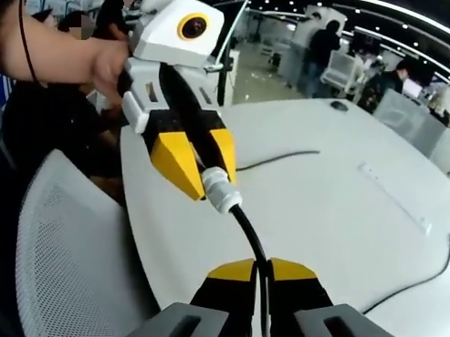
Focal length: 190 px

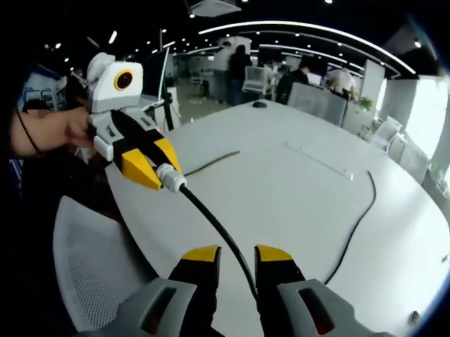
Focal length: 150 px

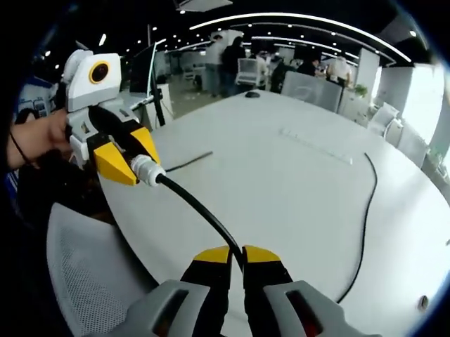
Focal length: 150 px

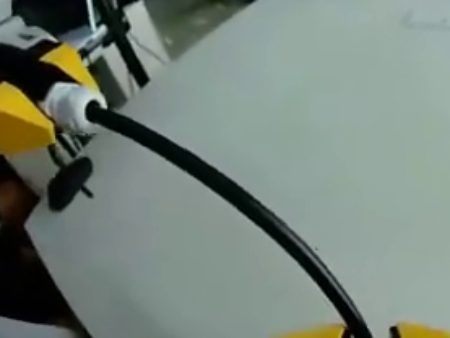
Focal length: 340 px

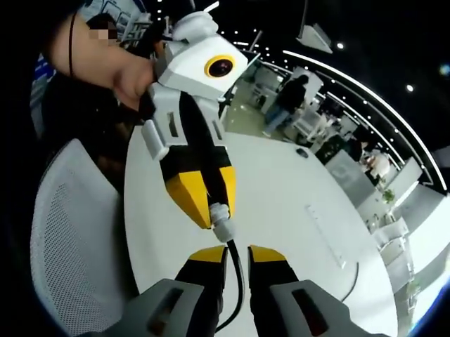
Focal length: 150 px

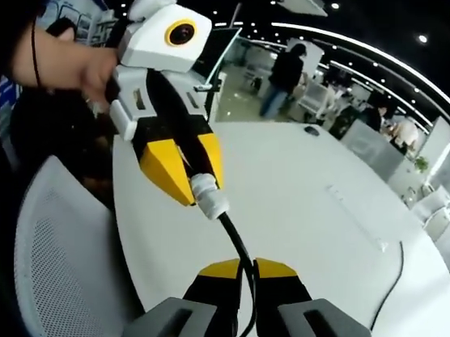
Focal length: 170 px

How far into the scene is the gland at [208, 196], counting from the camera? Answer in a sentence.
I'd say 10.8 centimeters.
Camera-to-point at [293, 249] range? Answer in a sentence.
I'd say 30.3 centimeters.
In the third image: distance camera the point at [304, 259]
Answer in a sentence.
It's 21.4 centimeters away.
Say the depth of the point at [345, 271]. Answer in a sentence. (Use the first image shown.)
The depth is 24.5 centimeters.
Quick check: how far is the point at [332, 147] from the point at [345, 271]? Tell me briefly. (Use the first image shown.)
About 39.1 centimeters apart.
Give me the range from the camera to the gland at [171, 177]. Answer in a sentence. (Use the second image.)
It's 12.4 centimeters away.
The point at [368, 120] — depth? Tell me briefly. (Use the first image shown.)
About 77.7 centimeters from the camera.
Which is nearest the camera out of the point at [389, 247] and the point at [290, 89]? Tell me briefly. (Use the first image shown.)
Should be the point at [389, 247].
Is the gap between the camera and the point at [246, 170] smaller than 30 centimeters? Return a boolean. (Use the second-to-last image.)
False
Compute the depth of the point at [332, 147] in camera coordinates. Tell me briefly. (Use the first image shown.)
Estimated at 52.4 centimeters.
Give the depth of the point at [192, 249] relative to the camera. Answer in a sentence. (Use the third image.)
It's roughly 23.8 centimeters from the lens.
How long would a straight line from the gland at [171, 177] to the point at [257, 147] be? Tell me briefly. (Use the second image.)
Around 44.2 centimeters.
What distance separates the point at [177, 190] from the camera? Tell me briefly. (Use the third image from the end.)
Estimated at 38.8 centimeters.
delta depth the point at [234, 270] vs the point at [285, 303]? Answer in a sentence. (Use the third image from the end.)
The point at [234, 270] is 4.2 centimeters farther back.
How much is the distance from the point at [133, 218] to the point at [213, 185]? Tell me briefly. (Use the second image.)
Roughly 22.4 centimeters.
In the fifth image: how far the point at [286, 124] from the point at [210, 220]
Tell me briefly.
Straight line: 371.6 centimeters.
